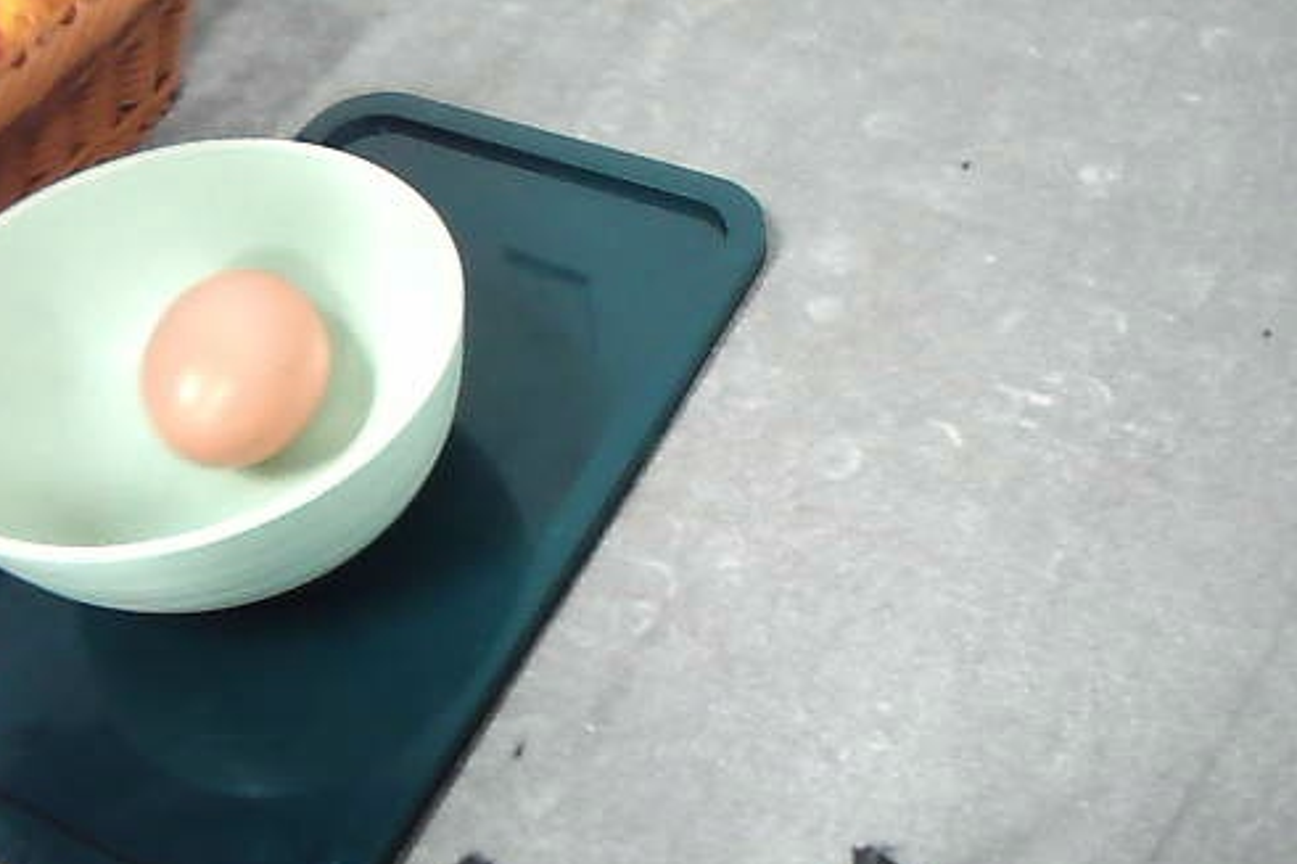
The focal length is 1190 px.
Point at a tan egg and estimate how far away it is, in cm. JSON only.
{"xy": [236, 363], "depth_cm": 29.5}
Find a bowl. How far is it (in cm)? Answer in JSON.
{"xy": [14, 434], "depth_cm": 29.5}
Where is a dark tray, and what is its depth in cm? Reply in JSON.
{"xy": [217, 778], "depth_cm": 27.7}
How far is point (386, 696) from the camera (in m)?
0.286
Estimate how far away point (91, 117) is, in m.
0.378
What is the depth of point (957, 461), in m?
0.320
